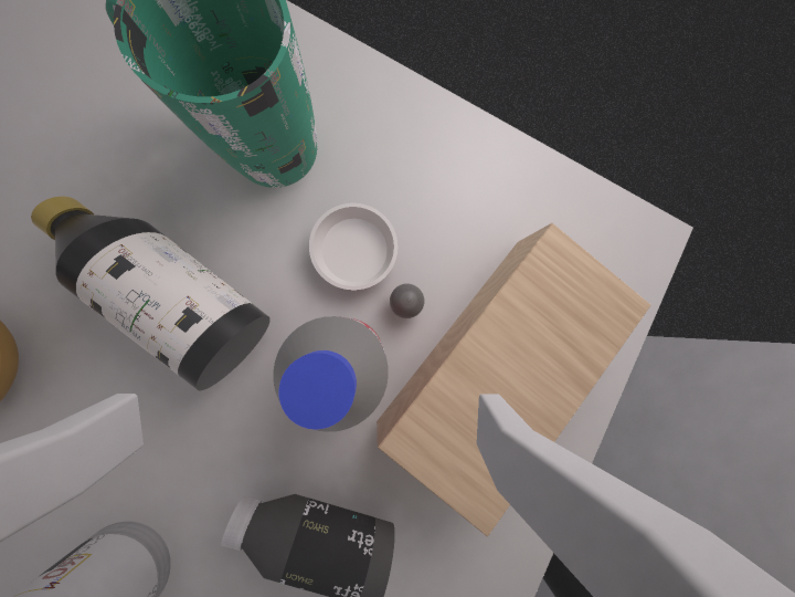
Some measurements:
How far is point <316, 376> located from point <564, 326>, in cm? 18
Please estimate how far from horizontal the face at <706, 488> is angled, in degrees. 90
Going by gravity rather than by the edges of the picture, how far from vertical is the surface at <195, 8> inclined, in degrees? 0
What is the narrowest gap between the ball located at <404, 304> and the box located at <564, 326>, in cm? 3
